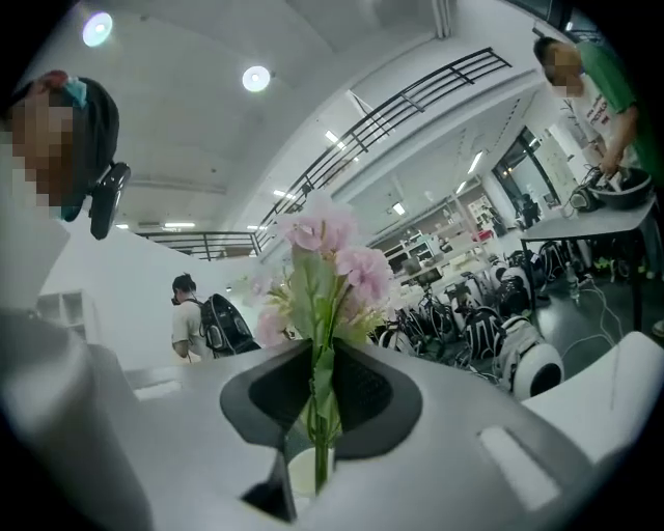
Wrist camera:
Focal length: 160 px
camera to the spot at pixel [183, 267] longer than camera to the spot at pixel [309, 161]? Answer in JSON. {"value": false}
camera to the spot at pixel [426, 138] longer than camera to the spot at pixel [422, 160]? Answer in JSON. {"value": false}
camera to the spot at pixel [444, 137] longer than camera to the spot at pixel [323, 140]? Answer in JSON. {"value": false}
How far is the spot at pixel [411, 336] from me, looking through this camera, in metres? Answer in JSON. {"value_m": 1.52}
